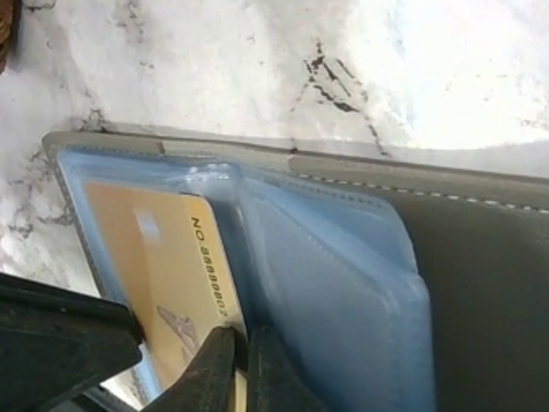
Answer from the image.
farther from lens, the surface at (x=39, y=184) or the surface at (x=240, y=153): surface at (x=39, y=184)
distance between the surface at (x=240, y=153) and the surface at (x=4, y=154) (cm): 15
camera-to-surface at (x=493, y=333) distance (cm): 10
range the surface at (x=434, y=36) to the surface at (x=127, y=198) (cm): 9
farther from camera (the surface at (x=4, y=154) vs the surface at (x=434, y=36)): surface at (x=4, y=154)
